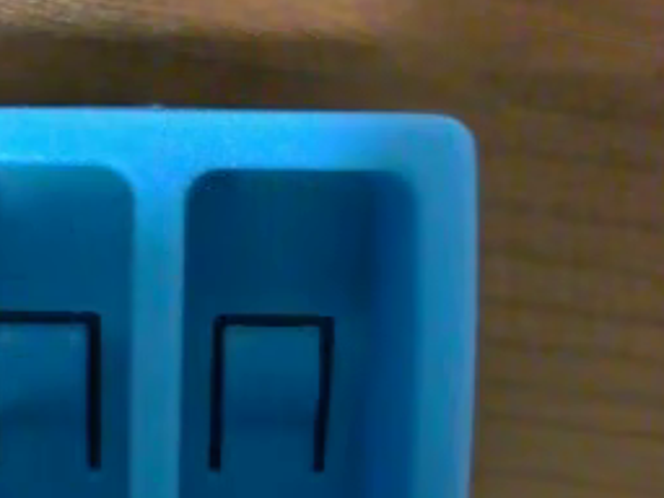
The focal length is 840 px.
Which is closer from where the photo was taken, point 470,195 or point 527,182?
point 470,195

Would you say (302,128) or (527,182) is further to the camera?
(527,182)

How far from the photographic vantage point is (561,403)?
10.1 cm

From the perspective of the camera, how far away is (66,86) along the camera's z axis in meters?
0.085

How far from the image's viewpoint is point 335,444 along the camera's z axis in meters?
0.084

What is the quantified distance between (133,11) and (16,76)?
14 millimetres

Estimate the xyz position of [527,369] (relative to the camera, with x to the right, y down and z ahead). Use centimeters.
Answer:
(2.1, 1.4, 10.0)

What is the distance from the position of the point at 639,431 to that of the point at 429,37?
0.051 m

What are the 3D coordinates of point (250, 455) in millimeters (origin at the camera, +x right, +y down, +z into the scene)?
(-8, 20, 81)

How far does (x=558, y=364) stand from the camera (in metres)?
0.101

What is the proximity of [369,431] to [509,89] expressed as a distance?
39 millimetres

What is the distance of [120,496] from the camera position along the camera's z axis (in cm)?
7.8

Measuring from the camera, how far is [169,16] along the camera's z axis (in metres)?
0.086

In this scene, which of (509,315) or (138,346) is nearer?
(138,346)

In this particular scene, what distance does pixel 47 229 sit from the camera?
7.6 cm

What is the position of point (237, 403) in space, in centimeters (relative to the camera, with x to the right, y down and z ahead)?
(-0.9, 1.5, 8.1)

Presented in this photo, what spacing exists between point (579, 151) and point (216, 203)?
41 millimetres

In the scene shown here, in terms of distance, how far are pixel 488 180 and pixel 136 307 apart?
4.4cm

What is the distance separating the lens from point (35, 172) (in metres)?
0.075

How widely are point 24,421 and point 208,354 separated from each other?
0.063ft

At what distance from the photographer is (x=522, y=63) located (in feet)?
0.311
